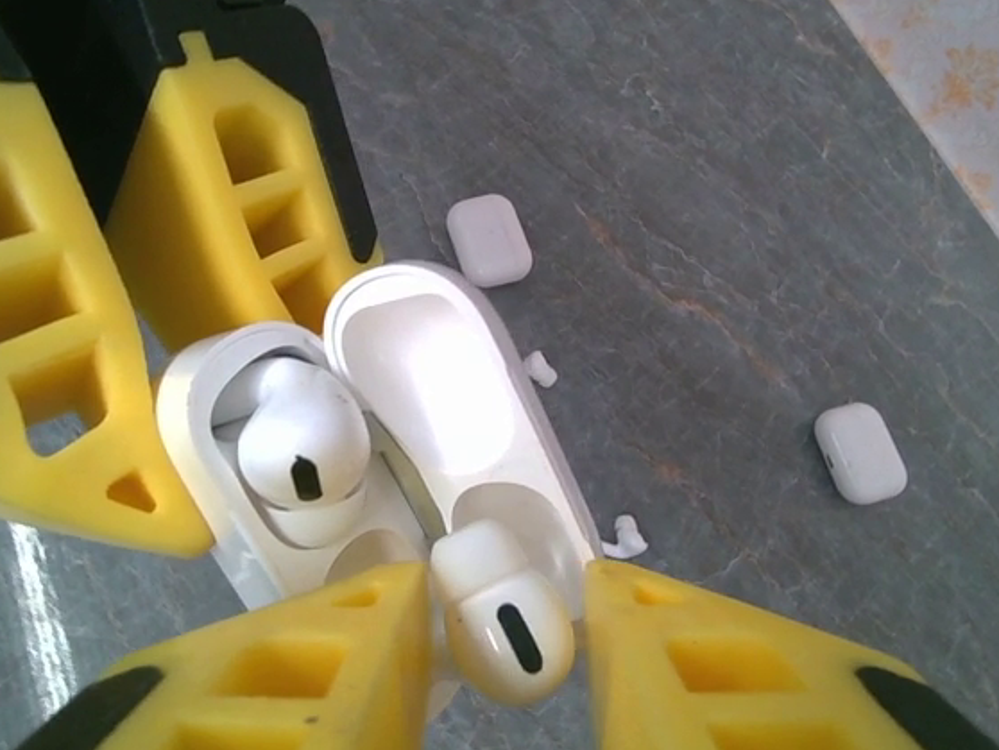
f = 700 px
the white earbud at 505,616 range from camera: 3.4 in
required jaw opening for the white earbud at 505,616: 0.6 in
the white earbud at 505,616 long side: 0.9 in
